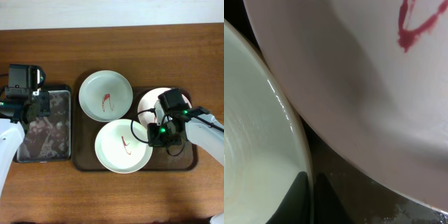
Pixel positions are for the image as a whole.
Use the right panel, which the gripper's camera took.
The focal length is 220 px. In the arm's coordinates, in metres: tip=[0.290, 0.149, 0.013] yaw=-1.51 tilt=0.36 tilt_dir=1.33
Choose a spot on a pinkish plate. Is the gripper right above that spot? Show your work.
Pinkish plate: pixel (419, 85)
Spot straight below the gripper: (325, 156)
Offset right in the picture ≈ 0.039 m
Offset up in the picture ≈ 0.043 m
Picture right, in the arm's axes = (cos(yaw), sin(yaw)) = (cos(-1.51), sin(-1.51)) = (0.061, -0.998)
Picture up, in the arm's axes = (-sin(yaw), cos(yaw)) = (0.998, 0.061)
Move = offset right · picture right + offset up · picture up = 0.039 · (0.061, -0.998) + 0.043 · (0.998, 0.061) = (0.045, -0.036) m
New position = tip + move = (0.290, 0.149) + (0.045, -0.036) = (0.335, 0.113) m
Length of the move = √(0.045² + (-0.036)²) = 0.058 m
Lined up (within 0.02 m)? 0.058 ≥ 0.02, so no
